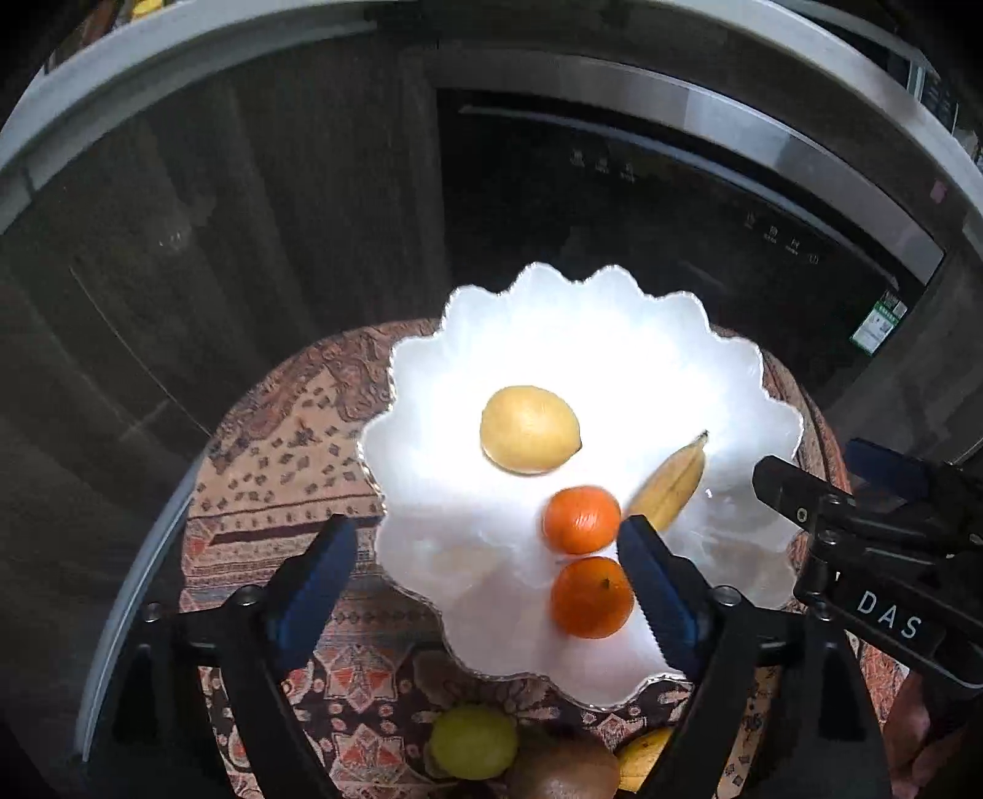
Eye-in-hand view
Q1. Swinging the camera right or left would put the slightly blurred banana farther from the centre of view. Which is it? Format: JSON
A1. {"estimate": "left"}

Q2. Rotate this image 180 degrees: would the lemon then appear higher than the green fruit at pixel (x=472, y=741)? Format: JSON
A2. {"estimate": "no"}

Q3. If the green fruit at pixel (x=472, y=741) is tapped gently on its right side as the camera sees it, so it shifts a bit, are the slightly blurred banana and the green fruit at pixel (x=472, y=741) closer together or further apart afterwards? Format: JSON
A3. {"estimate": "further apart"}

